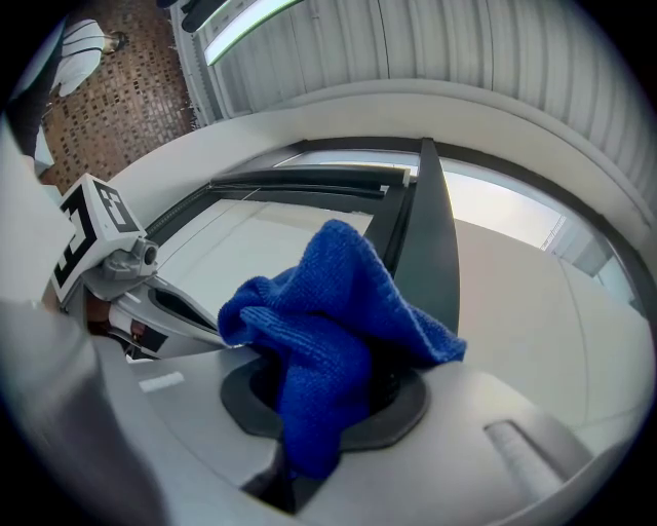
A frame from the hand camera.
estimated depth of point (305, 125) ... 101 cm
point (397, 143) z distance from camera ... 83 cm
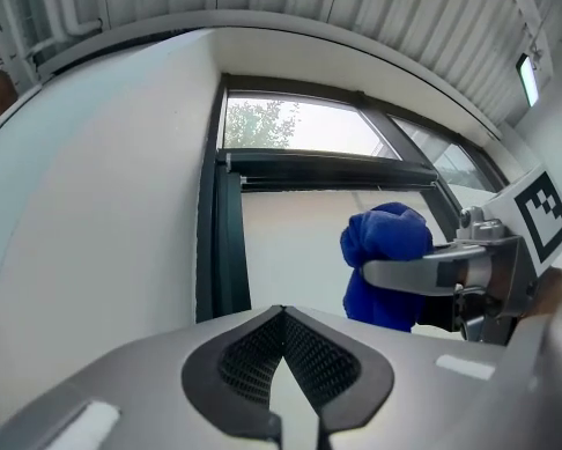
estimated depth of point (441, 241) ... 56 cm
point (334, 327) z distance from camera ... 8 cm
